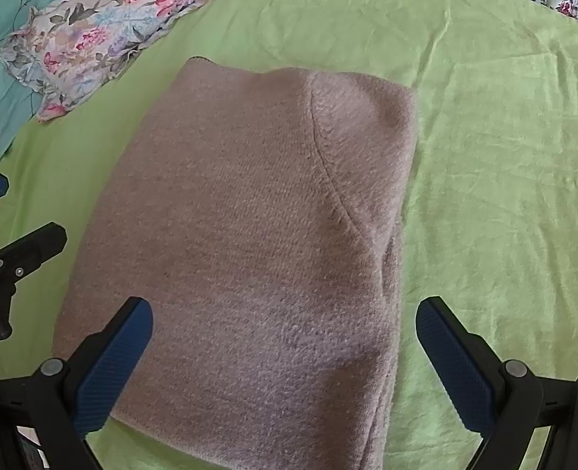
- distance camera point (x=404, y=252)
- 7.8 in.
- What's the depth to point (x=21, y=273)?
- 4.8 in.
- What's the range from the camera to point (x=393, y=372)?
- 5.4 in.
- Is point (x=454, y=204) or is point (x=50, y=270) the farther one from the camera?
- Point (x=50, y=270).
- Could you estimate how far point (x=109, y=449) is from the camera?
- 6.4 in.
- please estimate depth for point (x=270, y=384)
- 5.8 in.
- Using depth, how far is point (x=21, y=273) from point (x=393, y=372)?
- 7.5 in.
